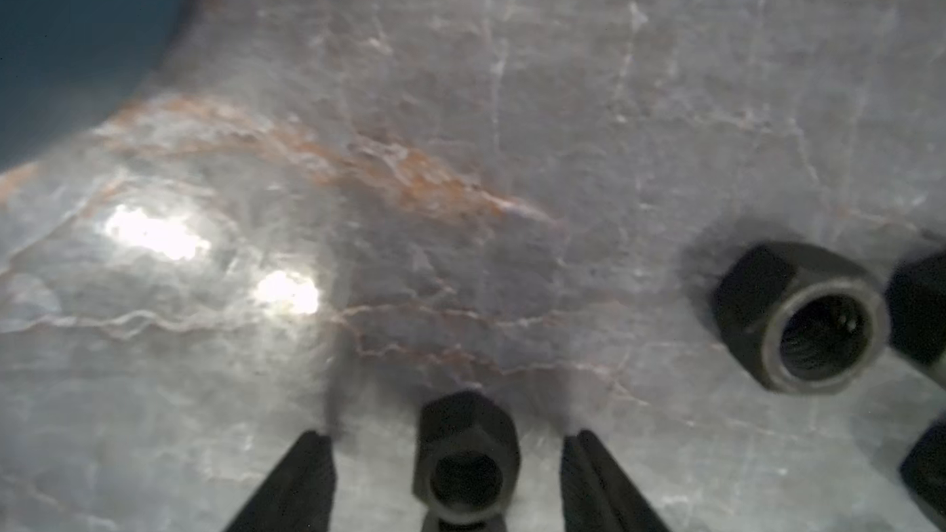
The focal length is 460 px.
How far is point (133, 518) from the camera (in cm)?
10.5
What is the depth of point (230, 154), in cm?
8.3
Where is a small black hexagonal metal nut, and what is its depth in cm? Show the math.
Pixel: (468, 448)
Edge pixels: (416, 452), (519, 463)
Apparent span = √((519 − 416)² + (463 − 452)²) = 104 px
True span ≈ 2.0 cm
Depth = focal length × true span ÷ apparent span = 460 × 2.0 ÷ 104 = 8.8 cm
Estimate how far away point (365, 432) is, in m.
0.100
